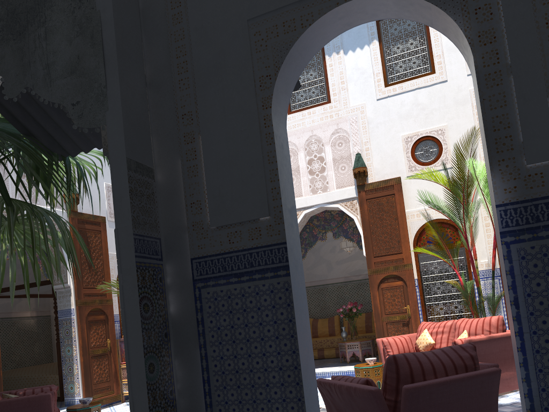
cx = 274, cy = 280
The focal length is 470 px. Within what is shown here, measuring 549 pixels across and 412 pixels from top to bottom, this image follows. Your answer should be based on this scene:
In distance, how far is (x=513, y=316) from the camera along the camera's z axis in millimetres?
1460

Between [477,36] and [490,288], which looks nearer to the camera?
[477,36]

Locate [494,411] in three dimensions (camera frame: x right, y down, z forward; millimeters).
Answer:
(1097, 652, 2341)

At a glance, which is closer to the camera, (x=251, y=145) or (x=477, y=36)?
(x=477, y=36)

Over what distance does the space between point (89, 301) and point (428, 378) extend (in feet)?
16.0

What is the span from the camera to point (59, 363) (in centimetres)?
648

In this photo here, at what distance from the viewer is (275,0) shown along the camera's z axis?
5.87 ft

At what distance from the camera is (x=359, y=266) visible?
8.62 meters

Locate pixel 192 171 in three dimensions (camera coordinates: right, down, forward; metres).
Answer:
(-0.34, -0.44, 1.91)

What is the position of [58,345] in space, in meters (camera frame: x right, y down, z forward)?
(-2.99, 0.91, 6.50)

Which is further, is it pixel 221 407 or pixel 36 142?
pixel 36 142

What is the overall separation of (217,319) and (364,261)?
7.02m

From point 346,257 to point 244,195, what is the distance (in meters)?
7.05

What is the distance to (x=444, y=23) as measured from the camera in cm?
149

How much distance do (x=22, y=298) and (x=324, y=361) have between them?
17.3 ft

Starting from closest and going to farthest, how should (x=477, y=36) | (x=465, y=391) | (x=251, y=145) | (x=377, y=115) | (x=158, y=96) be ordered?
(x=477, y=36), (x=251, y=145), (x=158, y=96), (x=465, y=391), (x=377, y=115)

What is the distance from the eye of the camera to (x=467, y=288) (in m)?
5.23

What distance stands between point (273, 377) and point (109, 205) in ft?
18.6

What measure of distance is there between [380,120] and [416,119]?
0.46 metres

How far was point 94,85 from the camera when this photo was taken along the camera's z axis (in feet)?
5.73

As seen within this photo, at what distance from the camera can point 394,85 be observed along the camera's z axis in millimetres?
6189

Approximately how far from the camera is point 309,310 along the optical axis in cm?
896

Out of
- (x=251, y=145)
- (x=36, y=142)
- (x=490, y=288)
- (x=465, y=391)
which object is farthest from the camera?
(x=490, y=288)
